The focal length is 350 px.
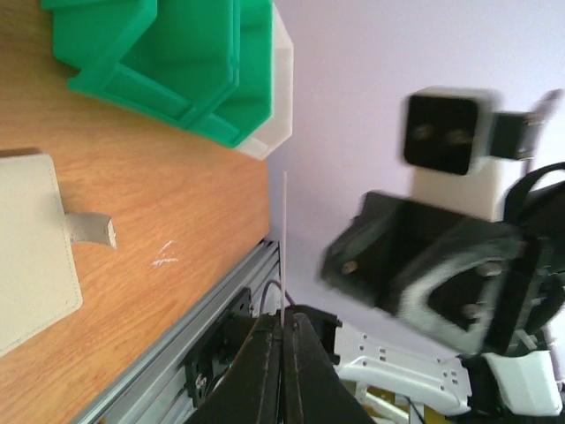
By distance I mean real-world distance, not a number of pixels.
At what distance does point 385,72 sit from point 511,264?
0.545 m

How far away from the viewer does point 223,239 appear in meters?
0.486

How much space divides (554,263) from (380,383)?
27.8 centimetres

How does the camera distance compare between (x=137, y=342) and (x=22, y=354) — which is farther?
(x=137, y=342)

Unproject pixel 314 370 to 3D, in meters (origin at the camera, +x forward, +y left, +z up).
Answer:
(0.064, -0.006, -0.030)

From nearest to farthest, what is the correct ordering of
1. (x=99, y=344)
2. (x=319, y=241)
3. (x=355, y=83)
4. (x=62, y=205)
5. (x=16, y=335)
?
(x=16, y=335), (x=62, y=205), (x=99, y=344), (x=355, y=83), (x=319, y=241)

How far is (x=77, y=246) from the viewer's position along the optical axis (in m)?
0.240

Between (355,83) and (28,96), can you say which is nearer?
(28,96)

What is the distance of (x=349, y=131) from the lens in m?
0.671

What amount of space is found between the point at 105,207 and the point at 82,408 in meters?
0.147

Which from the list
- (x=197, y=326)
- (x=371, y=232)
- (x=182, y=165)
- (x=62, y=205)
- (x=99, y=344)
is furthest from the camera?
(x=197, y=326)

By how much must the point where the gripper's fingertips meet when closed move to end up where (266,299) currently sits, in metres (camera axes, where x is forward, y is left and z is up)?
(0.585, 0.027, -0.145)

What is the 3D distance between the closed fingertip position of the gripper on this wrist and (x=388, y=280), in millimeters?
119

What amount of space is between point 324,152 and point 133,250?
47.0cm

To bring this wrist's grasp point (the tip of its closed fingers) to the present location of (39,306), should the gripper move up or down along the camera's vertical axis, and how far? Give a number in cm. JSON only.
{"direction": "down", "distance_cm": 2.5}

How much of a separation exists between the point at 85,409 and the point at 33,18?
26.8 centimetres

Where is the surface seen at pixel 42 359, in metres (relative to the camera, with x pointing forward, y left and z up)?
(0.216, 0.150, -0.095)

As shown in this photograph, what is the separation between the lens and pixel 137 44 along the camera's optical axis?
0.291m

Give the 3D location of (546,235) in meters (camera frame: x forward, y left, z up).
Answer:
(0.216, -0.168, -0.017)

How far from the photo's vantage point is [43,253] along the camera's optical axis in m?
0.207

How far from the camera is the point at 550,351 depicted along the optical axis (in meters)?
0.325

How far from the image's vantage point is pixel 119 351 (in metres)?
0.284

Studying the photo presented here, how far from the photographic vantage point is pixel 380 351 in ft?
1.425

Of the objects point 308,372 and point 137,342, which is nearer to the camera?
point 308,372

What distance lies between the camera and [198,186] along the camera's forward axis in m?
0.409

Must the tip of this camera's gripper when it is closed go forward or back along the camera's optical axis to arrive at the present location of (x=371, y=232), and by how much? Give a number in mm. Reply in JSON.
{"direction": "forward", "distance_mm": 70}

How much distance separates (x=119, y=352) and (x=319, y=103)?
547 mm
